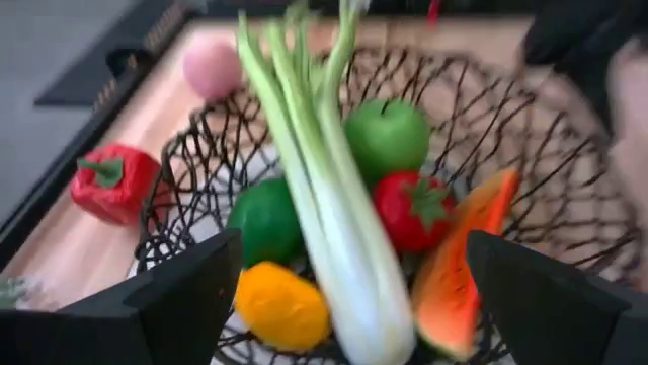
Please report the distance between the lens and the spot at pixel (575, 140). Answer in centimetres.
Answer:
Depth: 34.4 cm.
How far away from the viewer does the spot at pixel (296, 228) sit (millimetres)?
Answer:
239 mm from the camera.
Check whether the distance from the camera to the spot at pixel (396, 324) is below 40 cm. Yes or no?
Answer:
Yes.
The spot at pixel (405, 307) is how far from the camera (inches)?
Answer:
Depth: 7.7 in.
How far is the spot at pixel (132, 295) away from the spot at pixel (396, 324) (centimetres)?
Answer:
Roughly 16.0 cm in a straight line.
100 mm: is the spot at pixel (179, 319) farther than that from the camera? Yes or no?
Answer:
No.
